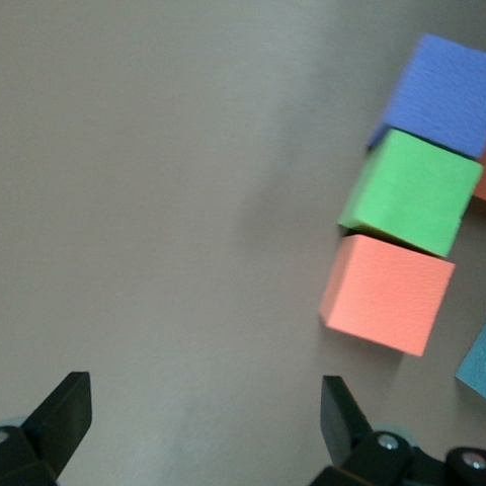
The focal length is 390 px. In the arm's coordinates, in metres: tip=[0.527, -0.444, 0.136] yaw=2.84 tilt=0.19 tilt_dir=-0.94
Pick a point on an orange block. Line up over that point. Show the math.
Orange block: pixel (385, 291)
Going straight down, the gripper lands at: (248, 330)
Gap right in the image ≈ 0.091 m
Gap up in the image ≈ 0.035 m
Image right, in the arm's axes = (cos(yaw), sin(yaw)) = (cos(2.84), sin(2.84)) = (-0.955, 0.297)
Image up, in the arm's axes = (-sin(yaw), cos(yaw)) = (-0.297, -0.955)
Move = gap right * image right + gap up * image up = 0.091 * (-0.955, 0.297) + 0.035 * (-0.297, -0.955) = (-0.097, -0.006) m
Target = tip + move = (0.527, -0.444) + (-0.097, -0.006) = (0.430, -0.450) m
Distance to move = sqrt((-0.097)^2 + (-0.006)^2) = 0.097 m
Already lined up (within 0.02 m)? 0.097 >= 0.02, so no
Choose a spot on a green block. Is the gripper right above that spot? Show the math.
Green block: pixel (412, 192)
Going straight down, the gripper lands at: (248, 330)
Gap right in the image ≈ 0.108 m
Gap up in the image ≈ 0.094 m
Image right, in the arm's axes = (cos(yaw), sin(yaw)) = (cos(2.84), sin(2.84)) = (-0.955, 0.297)
Image up, in the arm's axes = (-sin(yaw), cos(yaw)) = (-0.297, -0.955)
Move = gap right * image right + gap up * image up = 0.108 * (-0.955, 0.297) + 0.094 * (-0.297, -0.955) = (-0.131, -0.058) m
Target = tip + move = (0.527, -0.444) + (-0.131, -0.058) = (0.396, -0.502) m
Distance to move = sqrt((-0.131)^2 + (-0.058)^2) = 0.143 m
Lined up (within 0.02 m)? 0.143 >= 0.02, so no
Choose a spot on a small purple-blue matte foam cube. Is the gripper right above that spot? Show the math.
Small purple-blue matte foam cube: pixel (448, 100)
Going straight down, the gripper lands at: (248, 330)
Gap right in the image ≈ 0.130 m
Gap up in the image ≈ 0.148 m
Image right, in the arm's axes = (cos(yaw), sin(yaw)) = (cos(2.84), sin(2.84)) = (-0.955, 0.297)
Image up, in the arm's axes = (-sin(yaw), cos(yaw)) = (-0.297, -0.955)
Move = gap right * image right + gap up * image up = 0.130 * (-0.955, 0.297) + 0.148 * (-0.297, -0.955) = (-0.168, -0.103) m
Target = tip + move = (0.527, -0.444) + (-0.168, -0.103) = (0.359, -0.547) m
Distance to move = sqrt((-0.168)^2 + (-0.103)^2) = 0.197 m
Lined up (within 0.02 m)? 0.197 >= 0.02, so no
